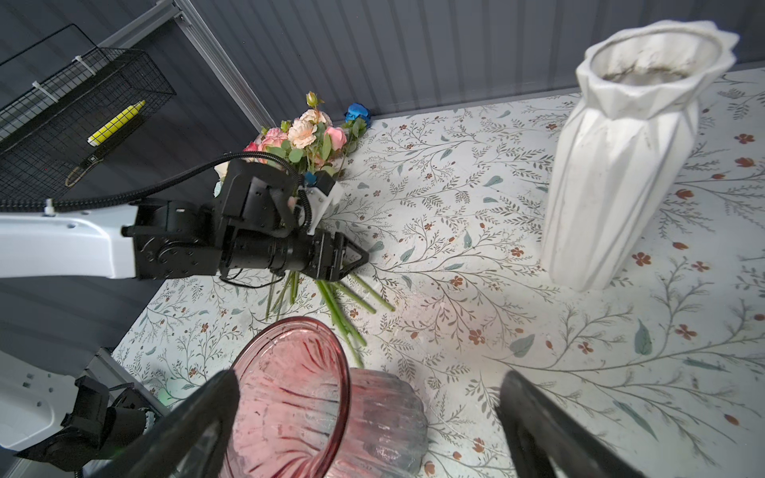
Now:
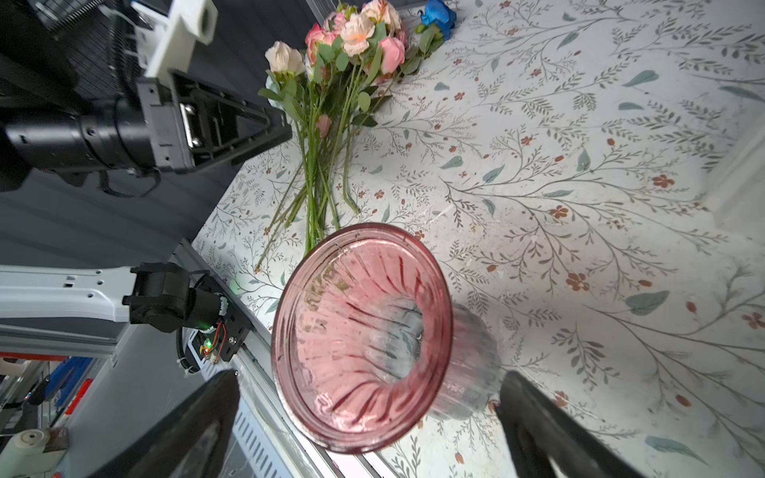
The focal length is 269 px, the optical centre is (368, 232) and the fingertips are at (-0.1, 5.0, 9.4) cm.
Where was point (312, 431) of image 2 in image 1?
out of view
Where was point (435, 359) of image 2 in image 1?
[340, 423]
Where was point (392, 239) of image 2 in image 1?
[310, 328]
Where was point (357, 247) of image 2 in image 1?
[285, 337]
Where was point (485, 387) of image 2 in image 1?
[417, 449]
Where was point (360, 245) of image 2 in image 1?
[287, 336]
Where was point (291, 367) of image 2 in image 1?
[227, 456]
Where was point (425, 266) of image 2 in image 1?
[334, 345]
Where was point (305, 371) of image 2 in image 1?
[239, 459]
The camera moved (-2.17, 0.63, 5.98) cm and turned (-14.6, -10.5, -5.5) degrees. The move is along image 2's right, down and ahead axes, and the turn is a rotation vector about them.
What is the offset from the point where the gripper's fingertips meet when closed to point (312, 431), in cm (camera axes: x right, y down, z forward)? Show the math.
Same point in image 1: out of view, so can't triangulate
Estimated depth ~ 12.4 cm
Right of the camera ~ -2.6 cm
Down from the camera ~ 8.6 cm
Offset = (right, down, depth) - fingertips = (-2.6, 8.6, 12.4) - (-0.1, 5.0, 9.4) = (-2.5, 3.6, 3.0) cm
Between the fingers? no
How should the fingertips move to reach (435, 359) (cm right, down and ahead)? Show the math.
Same point in image 1: (340, 423)
Lens distortion: small
With the camera's turn undone = (340, 423) rotated by (14.6, 10.5, 5.5) degrees = (377, 332)
Disparity in x = 377 - 435 = -58 px
Pixels from centre = 377 - 368 = 9 px
Depth = (focal length * move right - pixels from centre * move ahead) / disparity = (269 * (-2.17) - 9 * 5.98) / (-58) = (-583.73 - 53.82) / (-58) = -637.55 / (-58) = 11.0 cm
Right of the camera ~ 2.7 cm
Down from the camera ~ 4.9 cm
Offset = (right, down, depth) - fingertips = (2.7, 4.9, 11.0) - (-0.1, 5.0, 9.4) = (2.8, -0.1, 1.6) cm
Between the fingers? maybe
